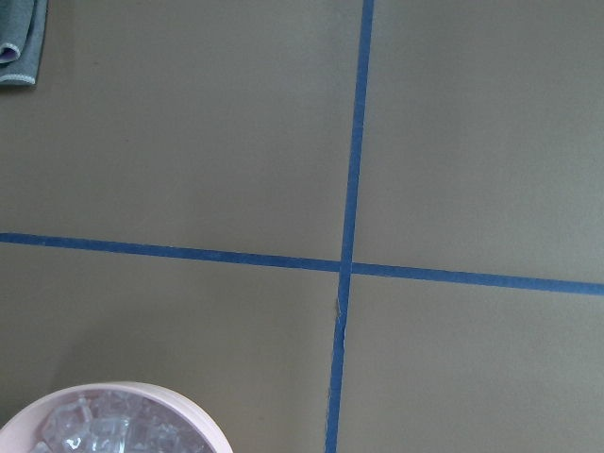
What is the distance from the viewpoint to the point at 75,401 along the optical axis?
33.6 cm

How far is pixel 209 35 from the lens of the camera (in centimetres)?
42.5

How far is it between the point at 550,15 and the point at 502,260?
23.0 cm

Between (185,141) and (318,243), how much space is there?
16.0 centimetres

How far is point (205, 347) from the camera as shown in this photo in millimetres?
396

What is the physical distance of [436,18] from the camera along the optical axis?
1.339 ft

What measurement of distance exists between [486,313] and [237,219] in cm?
23.7

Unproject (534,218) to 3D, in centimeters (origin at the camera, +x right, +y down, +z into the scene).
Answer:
(20.4, -0.6, 38.3)

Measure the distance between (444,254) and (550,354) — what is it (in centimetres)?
12.1

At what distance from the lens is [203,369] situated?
39.4 centimetres

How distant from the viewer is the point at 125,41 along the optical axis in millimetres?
432

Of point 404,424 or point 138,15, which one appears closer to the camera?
point 404,424

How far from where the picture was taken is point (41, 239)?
1.377 feet

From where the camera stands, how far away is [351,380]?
15.08 inches

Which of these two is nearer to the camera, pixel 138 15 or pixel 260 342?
pixel 260 342

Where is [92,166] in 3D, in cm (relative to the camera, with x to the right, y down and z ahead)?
(-20.4, -5.7, 42.2)

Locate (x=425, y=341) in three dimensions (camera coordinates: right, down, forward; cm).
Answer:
(10.7, 10.1, 38.1)

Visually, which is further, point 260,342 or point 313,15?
point 313,15

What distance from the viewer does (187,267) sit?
1.328ft

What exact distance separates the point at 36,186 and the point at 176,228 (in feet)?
0.488

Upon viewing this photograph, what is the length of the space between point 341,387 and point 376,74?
28.7 cm
